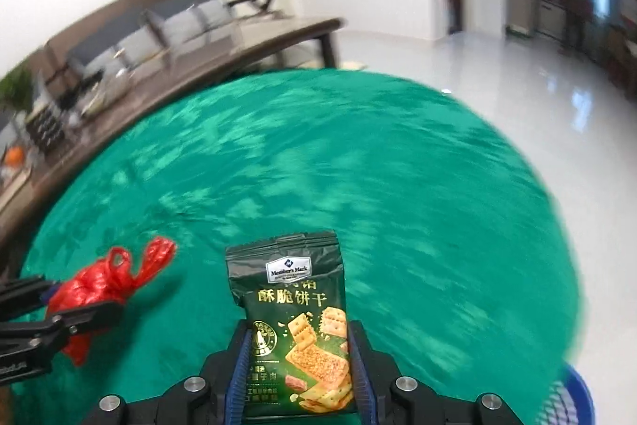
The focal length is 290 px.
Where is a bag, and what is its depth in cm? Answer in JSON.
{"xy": [289, 281], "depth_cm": 11.8}
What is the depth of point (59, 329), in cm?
10.9
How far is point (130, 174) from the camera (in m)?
0.342
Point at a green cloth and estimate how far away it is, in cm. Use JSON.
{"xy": [461, 283], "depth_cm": 16.1}
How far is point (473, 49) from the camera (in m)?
1.681
